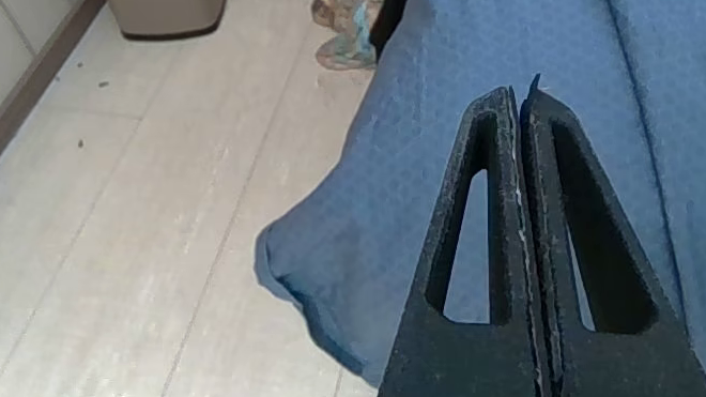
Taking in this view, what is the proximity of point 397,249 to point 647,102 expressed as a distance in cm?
15.8

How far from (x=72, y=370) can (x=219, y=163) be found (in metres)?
0.342

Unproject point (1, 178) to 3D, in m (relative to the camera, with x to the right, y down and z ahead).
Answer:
(-0.519, -0.034, 1.123)

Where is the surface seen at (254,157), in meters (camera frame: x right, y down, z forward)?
(-0.150, -0.063, 1.103)

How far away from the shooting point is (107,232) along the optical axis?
41.52 inches

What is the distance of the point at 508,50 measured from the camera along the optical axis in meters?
0.366

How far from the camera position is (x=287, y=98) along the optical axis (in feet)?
3.823

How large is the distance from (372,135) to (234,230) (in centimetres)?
67.9

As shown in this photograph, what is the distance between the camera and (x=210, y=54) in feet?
4.051

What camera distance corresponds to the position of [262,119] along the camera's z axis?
1.146 m

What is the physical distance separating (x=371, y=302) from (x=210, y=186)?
69.2cm

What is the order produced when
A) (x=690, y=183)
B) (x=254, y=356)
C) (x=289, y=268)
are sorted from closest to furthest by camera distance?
(x=690, y=183) < (x=289, y=268) < (x=254, y=356)

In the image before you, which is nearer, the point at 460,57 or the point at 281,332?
the point at 460,57

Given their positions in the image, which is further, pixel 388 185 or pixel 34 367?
pixel 34 367

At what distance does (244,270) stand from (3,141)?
1.484 ft

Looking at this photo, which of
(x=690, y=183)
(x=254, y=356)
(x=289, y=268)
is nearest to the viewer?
(x=690, y=183)

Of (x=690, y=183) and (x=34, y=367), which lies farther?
(x=34, y=367)

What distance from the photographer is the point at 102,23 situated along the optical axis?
1.296m

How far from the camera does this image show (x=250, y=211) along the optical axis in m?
1.052

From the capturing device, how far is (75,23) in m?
1.255

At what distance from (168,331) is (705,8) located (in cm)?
79.3

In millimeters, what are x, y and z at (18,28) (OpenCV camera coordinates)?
(-516, -268, 1147)

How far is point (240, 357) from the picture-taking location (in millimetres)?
932
